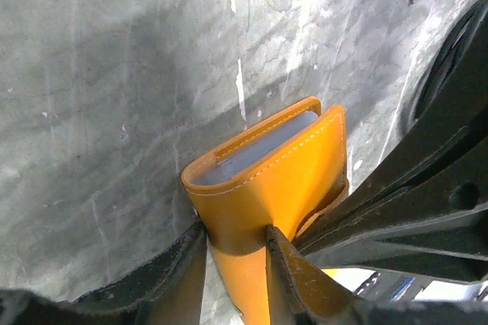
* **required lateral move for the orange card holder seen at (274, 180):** Right
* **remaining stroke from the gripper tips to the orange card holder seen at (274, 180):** 8 mm
